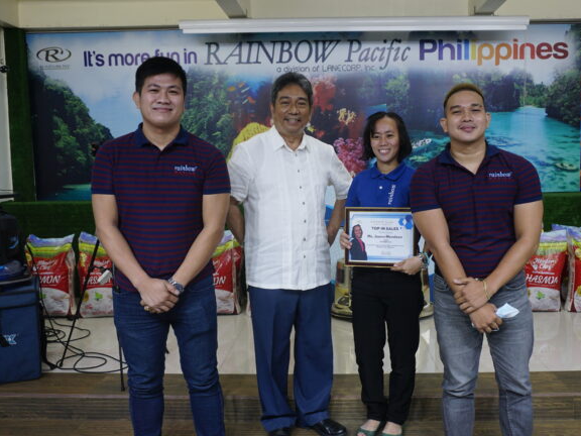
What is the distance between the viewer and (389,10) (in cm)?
495

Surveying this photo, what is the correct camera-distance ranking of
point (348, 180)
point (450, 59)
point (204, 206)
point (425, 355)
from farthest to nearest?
point (450, 59) > point (425, 355) > point (348, 180) > point (204, 206)

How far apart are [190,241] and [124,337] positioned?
436mm

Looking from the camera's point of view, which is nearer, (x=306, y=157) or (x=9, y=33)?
(x=306, y=157)

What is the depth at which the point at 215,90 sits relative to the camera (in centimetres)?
515

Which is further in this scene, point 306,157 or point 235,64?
point 235,64

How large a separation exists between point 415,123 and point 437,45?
0.73 m

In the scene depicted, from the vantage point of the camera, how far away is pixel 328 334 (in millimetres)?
2484

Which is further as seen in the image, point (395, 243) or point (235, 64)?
point (235, 64)

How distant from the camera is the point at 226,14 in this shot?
4.99 meters

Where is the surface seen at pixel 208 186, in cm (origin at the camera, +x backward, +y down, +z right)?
(-206, -12, -31)

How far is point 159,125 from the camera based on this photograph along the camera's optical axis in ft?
6.65

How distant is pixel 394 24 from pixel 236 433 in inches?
141

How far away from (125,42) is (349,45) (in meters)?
2.09

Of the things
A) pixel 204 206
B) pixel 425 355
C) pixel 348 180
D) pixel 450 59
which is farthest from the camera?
pixel 450 59

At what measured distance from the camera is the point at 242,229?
2533mm

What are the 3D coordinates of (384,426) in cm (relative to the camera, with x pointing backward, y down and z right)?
(-244, 94, 43)

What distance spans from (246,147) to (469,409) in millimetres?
1390

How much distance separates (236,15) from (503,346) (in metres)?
3.92

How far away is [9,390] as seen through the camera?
2.93 m

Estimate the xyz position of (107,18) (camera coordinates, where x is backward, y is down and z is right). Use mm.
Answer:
(-5085, -1821, -1668)

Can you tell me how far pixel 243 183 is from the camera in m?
2.39

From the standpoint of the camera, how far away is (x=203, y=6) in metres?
5.06
